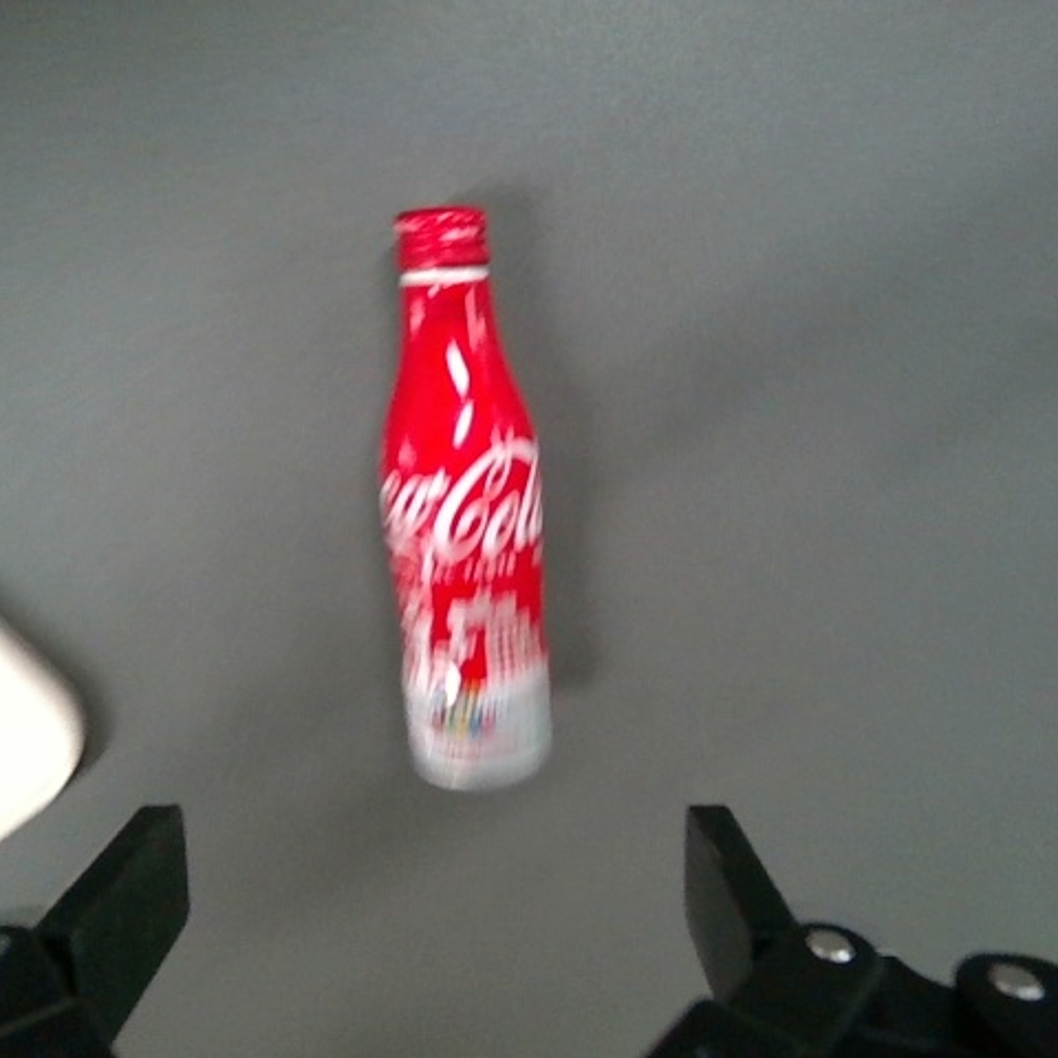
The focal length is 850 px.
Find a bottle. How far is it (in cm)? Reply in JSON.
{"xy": [461, 501], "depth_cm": 25.8}
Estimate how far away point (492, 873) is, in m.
0.34
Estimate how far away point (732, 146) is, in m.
0.27
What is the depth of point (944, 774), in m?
0.34
